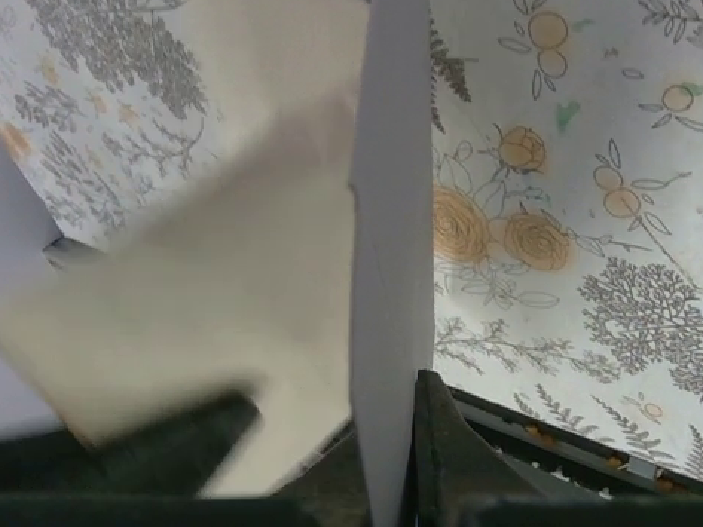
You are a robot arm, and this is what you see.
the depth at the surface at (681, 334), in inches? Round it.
About 9 in

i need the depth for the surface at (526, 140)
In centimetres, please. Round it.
About 22 cm

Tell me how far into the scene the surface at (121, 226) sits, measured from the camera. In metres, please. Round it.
About 0.53 m

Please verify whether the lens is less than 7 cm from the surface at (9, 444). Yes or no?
No

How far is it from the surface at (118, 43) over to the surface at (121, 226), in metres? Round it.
About 0.20 m

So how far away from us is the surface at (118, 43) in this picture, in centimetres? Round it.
About 36 cm

